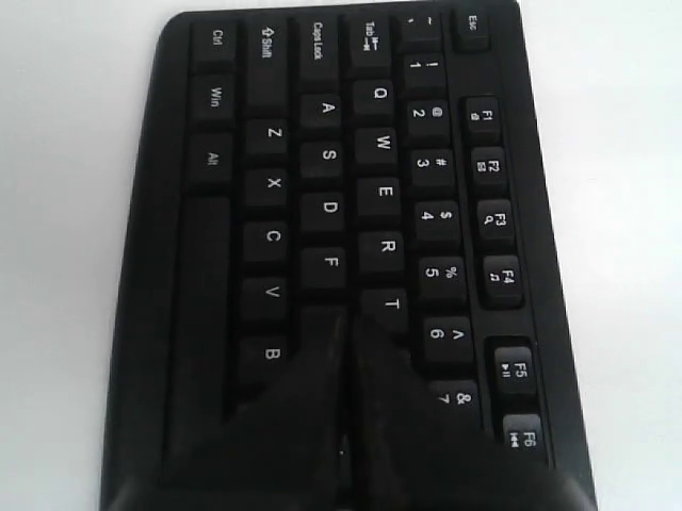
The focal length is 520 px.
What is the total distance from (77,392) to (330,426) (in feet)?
0.453

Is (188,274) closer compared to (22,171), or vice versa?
(188,274)

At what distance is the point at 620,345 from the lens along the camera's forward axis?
0.595ft

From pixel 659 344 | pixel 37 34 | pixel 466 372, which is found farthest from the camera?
pixel 37 34

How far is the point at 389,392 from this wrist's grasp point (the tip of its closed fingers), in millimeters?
40

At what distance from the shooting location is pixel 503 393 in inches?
6.08

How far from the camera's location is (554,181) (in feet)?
0.653

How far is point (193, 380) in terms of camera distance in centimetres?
16.0

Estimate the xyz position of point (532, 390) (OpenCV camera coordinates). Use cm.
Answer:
(5.6, 4.6, 15.5)

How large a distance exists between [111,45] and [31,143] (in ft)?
0.165

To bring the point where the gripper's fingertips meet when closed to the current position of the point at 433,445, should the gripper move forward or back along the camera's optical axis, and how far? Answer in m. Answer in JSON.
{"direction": "back", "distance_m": 0.055}

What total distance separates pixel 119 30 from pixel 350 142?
112mm

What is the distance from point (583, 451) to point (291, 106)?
14.3cm

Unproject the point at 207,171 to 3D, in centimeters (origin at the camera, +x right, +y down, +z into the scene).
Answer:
(-4.5, -2.1, 17.9)

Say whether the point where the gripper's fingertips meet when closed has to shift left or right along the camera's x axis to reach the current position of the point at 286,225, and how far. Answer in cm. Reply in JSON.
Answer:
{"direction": "left", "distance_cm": 1.9}

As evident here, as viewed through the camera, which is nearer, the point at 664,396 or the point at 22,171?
the point at 664,396

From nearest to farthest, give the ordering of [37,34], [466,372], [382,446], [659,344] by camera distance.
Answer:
[382,446] → [466,372] → [659,344] → [37,34]

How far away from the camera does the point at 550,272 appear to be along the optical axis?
0.168 meters

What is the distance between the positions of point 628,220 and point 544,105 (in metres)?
0.054

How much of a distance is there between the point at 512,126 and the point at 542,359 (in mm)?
79

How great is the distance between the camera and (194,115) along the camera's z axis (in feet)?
0.611

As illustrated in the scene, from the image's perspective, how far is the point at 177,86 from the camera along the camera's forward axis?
0.634 ft

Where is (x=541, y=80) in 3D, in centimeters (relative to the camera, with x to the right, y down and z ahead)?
(8.1, -6.1, 21.2)

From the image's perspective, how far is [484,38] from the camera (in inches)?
7.56

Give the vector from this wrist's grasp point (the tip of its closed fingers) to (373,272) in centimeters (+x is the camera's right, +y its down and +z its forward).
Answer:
(0.9, -2.1, 4.7)

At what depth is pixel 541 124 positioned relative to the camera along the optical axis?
0.206 meters
